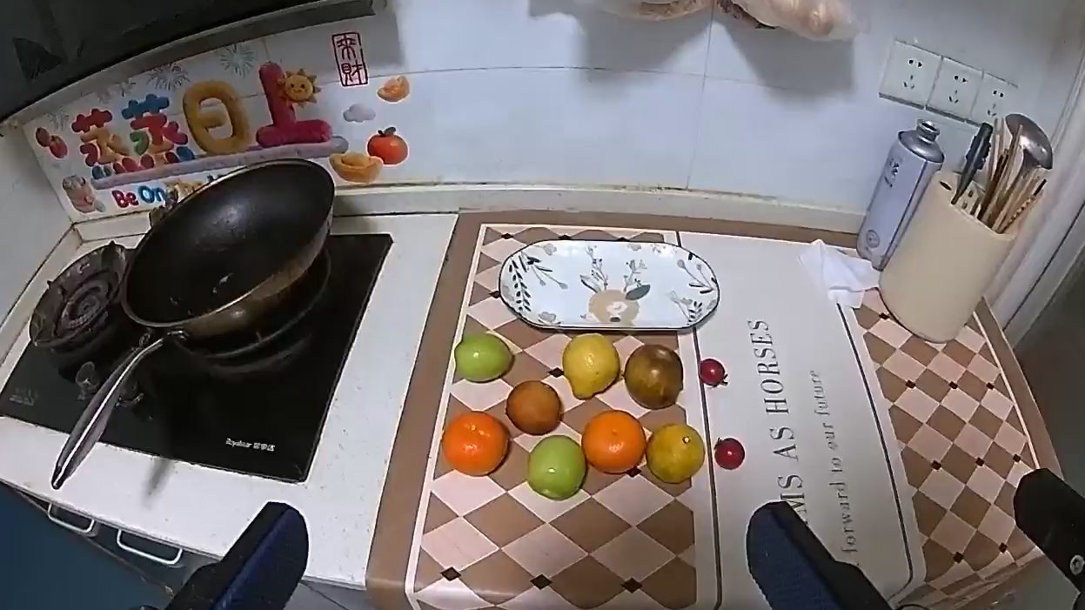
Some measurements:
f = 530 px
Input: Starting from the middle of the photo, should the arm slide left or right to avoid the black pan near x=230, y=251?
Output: right
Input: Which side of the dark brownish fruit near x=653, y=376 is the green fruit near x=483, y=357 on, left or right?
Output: left
